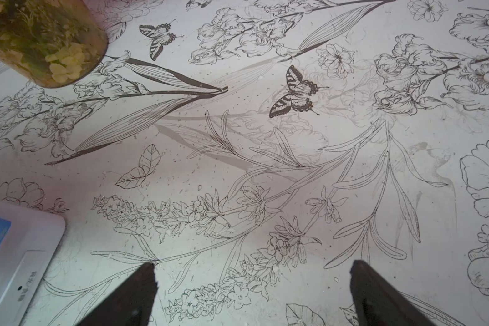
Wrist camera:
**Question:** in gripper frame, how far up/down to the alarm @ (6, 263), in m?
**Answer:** 0.09 meters down

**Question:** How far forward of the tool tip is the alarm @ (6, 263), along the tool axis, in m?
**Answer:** About 0.07 meters

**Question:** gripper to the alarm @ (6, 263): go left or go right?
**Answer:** Left

